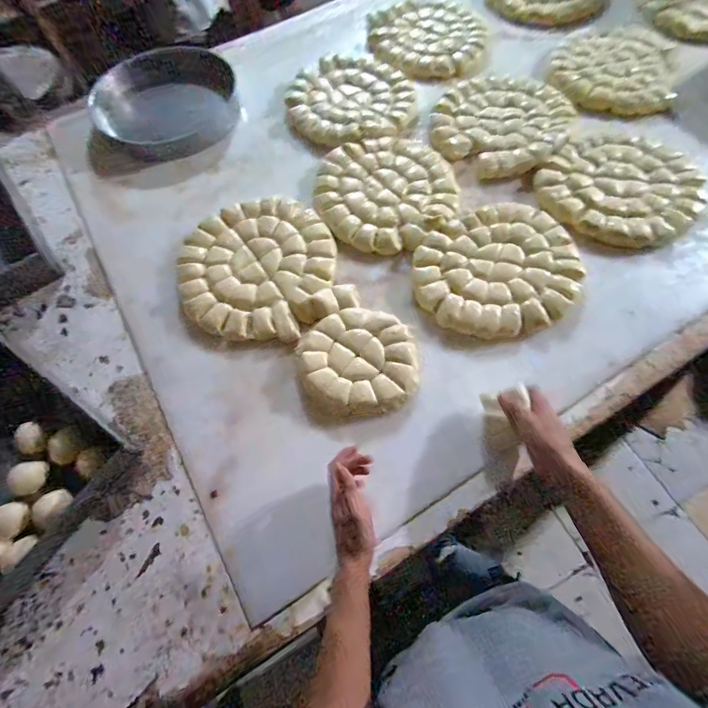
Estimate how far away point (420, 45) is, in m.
0.861
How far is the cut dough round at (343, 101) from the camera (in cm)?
80.4
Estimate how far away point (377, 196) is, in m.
0.677
